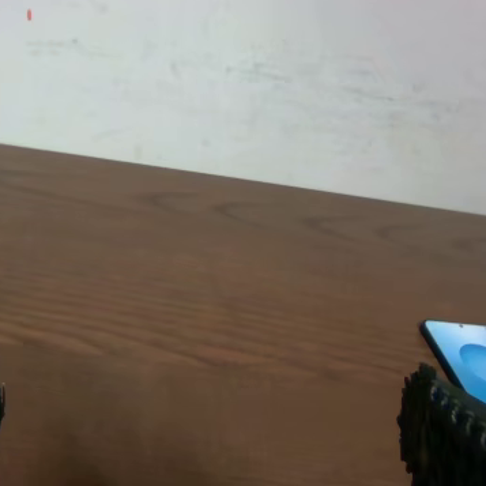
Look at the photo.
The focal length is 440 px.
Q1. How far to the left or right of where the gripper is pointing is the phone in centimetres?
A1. About 23.2 centimeters to the right, I think.

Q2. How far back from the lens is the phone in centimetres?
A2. About 36.0 centimeters.

